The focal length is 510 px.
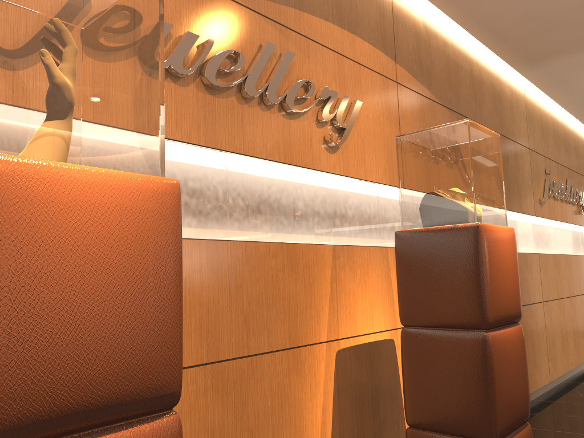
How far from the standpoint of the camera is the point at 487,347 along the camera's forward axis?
2.25m

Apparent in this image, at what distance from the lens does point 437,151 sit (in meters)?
2.51

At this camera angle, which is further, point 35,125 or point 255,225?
point 255,225

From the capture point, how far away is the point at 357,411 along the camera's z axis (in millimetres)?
2800

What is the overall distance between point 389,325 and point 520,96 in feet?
11.9

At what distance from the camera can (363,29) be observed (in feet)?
10.7

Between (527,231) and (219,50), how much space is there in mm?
4141

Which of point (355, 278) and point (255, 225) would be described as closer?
point (255, 225)

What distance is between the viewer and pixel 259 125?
2.46 meters

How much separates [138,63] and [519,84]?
212 inches

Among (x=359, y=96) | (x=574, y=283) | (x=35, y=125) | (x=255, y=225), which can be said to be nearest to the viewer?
(x=35, y=125)

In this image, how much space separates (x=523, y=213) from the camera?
5204mm

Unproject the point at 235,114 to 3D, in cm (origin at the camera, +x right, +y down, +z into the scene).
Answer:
(-26, -48, 235)

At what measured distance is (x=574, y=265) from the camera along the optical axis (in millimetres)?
6421

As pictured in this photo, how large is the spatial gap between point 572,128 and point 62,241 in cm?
772

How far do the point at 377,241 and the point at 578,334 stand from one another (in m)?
4.49

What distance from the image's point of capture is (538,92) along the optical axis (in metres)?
5.98

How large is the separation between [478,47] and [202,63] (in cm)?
341

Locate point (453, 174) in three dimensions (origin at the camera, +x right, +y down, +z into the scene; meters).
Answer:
(0.78, -0.22, 2.44)

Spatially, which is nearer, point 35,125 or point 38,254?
point 38,254

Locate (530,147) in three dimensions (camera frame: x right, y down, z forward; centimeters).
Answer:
(263, -78, 559)

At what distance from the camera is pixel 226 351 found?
2164 mm

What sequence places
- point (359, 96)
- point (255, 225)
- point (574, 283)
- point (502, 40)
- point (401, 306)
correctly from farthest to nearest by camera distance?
point (574, 283) → point (502, 40) → point (359, 96) → point (401, 306) → point (255, 225)
